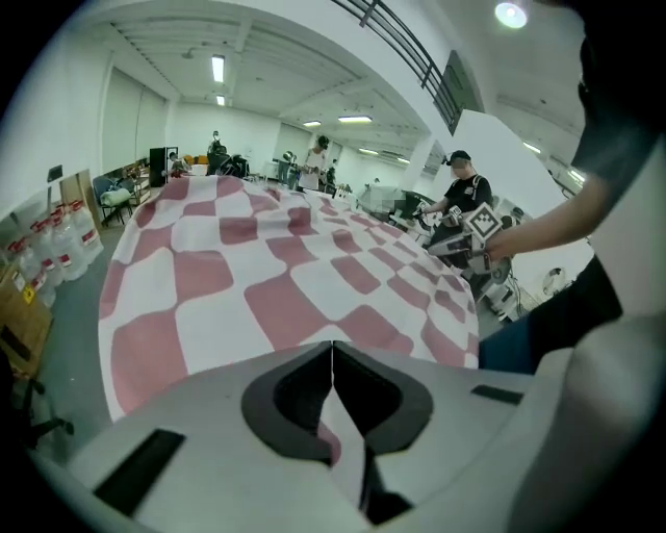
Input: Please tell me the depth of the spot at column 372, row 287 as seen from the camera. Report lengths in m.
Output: Roughly 0.25 meters.
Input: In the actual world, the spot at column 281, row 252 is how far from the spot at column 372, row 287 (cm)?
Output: 16 centimeters
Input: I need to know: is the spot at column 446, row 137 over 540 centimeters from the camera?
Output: no
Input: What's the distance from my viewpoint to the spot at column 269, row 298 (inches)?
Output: That's 7 inches.
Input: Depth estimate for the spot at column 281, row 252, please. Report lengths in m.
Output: Somewhere near 0.24 meters.
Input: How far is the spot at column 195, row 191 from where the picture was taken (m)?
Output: 0.25 meters or so.
